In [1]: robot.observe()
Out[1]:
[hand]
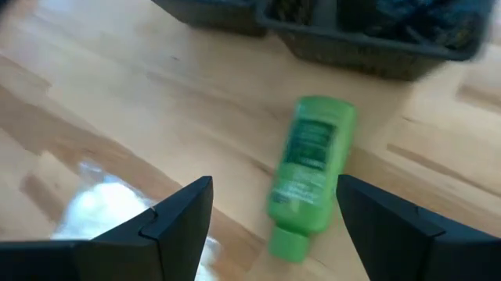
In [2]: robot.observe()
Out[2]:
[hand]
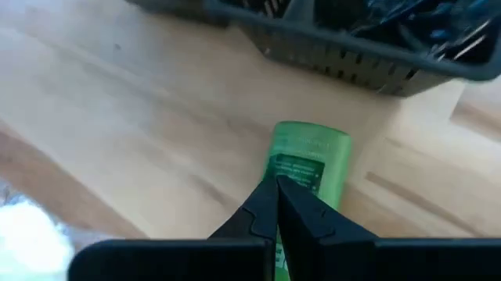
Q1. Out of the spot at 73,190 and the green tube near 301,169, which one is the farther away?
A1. spot at 73,190

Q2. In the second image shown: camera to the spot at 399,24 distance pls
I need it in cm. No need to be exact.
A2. 11

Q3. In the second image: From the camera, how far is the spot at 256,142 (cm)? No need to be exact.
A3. 14

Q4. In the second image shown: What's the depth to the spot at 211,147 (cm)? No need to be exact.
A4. 15

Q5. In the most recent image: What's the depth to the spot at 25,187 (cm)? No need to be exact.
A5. 17

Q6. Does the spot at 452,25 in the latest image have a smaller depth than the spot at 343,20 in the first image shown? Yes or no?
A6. yes

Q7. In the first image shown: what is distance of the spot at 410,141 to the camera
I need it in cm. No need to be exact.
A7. 16

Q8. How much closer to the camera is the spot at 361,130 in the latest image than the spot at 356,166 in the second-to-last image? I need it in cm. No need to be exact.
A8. 3

